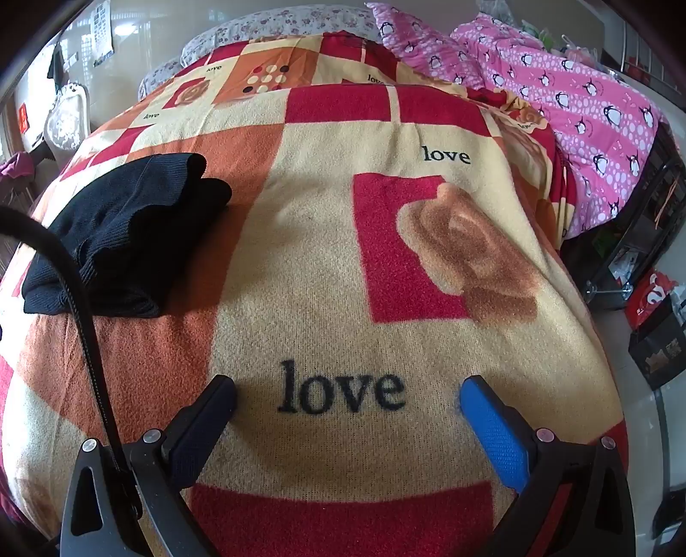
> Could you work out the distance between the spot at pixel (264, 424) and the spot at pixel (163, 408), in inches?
About 2.2 inches
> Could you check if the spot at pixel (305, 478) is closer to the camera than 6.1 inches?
Yes
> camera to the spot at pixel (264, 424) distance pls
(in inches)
About 3.9 inches
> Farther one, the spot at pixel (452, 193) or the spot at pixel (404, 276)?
The spot at pixel (452, 193)
